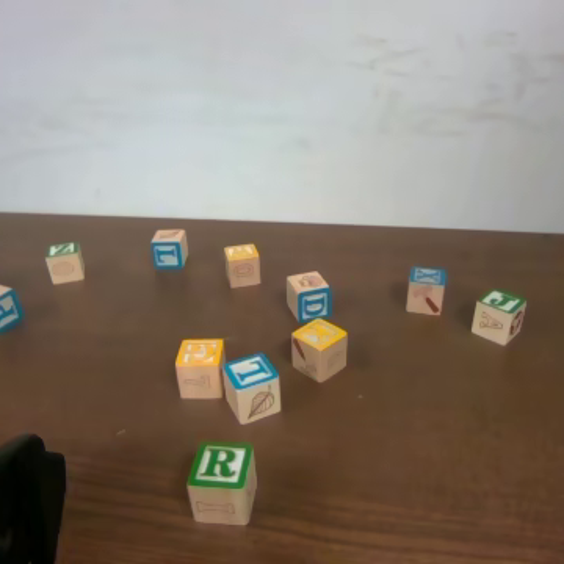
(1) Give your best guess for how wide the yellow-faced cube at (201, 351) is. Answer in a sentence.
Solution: My estimate is 0.031 meters.
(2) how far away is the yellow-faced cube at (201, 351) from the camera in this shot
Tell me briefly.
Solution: Approximately 0.359 meters.
